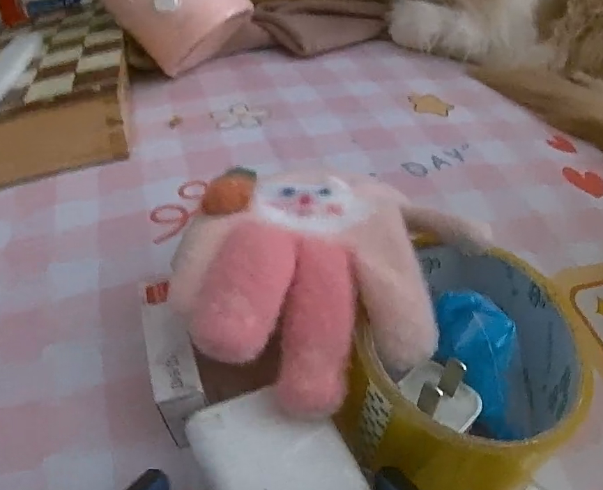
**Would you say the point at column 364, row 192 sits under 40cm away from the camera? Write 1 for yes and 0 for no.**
1

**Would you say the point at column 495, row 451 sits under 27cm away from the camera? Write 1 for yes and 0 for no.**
1

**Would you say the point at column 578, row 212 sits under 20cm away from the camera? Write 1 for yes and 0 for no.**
0

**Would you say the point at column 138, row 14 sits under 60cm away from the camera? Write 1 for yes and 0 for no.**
1

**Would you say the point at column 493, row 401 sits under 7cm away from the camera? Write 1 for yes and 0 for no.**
0

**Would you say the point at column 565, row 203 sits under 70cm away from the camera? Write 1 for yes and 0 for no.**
1

